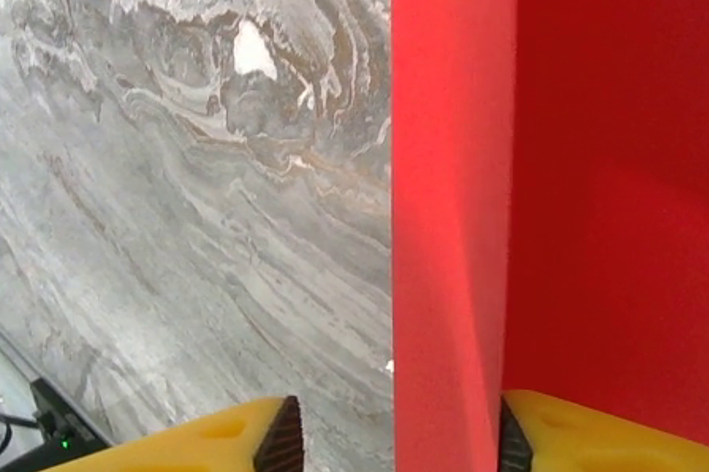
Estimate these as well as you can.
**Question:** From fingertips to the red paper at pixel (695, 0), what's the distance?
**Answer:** 8.3 centimetres

